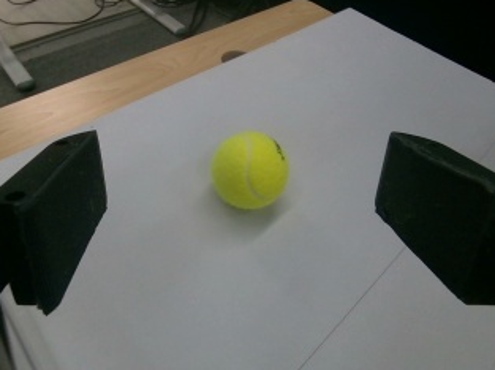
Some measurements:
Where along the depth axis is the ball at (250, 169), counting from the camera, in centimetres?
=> 26.7cm.
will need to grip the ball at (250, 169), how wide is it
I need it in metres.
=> It's about 0.062m across.
